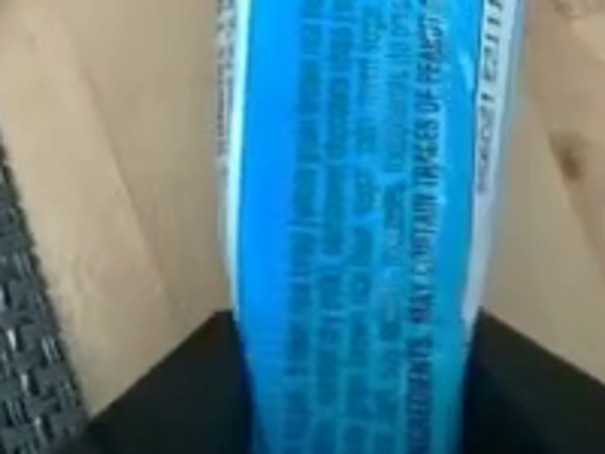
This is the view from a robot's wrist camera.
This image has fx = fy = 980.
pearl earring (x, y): no pearl earring in view
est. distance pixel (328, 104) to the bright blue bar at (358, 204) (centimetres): 1
